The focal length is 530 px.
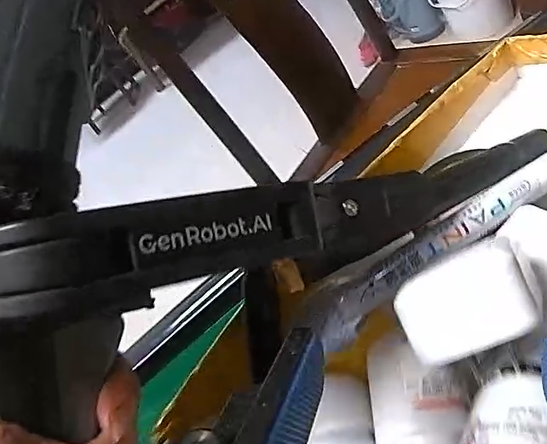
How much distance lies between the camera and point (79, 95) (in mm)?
118

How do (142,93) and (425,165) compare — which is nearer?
(425,165)

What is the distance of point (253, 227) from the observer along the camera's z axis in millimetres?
114

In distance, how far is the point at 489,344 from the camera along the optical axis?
13.2 centimetres

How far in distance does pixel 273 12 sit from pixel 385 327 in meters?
0.684

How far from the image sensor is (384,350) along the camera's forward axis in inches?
7.10

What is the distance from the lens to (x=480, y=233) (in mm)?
191

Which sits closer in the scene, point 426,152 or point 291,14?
point 426,152

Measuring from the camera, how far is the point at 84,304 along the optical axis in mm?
99

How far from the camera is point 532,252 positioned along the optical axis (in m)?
0.182

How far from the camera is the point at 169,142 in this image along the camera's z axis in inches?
108.89

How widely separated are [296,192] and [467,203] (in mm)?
97

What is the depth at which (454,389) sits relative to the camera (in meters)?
0.157

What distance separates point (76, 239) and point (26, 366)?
0.038 metres

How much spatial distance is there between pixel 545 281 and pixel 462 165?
54 millimetres

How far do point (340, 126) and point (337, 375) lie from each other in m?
0.698

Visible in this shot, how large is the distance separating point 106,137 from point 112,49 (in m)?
0.632

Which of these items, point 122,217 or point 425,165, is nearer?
point 122,217

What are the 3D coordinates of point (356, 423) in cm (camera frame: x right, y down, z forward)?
(2.6, 7.0, 17.2)

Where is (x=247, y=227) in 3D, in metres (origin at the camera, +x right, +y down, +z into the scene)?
(-0.006, 0.001, 0.114)

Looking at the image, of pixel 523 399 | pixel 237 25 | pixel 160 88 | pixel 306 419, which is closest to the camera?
pixel 306 419

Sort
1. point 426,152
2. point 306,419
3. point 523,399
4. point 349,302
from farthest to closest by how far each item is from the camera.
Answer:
point 426,152
point 349,302
point 523,399
point 306,419

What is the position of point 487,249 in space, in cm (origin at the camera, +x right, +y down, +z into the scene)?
(6.0, 0.8, 13.9)
